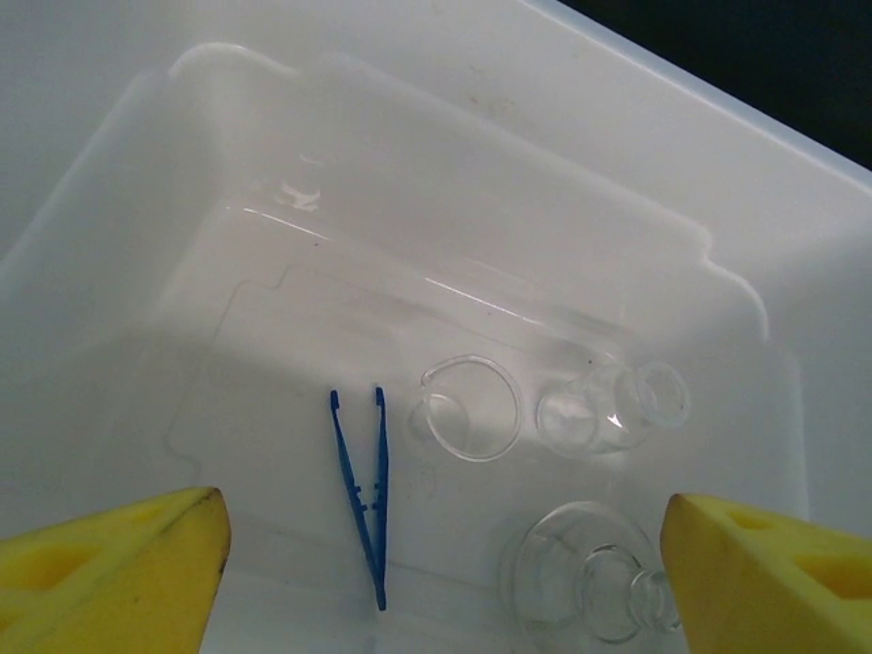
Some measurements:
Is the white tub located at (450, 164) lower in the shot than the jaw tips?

no

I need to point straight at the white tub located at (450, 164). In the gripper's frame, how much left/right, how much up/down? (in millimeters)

right 2, up 28

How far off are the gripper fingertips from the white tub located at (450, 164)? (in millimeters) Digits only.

189

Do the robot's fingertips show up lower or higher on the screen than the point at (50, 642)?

higher

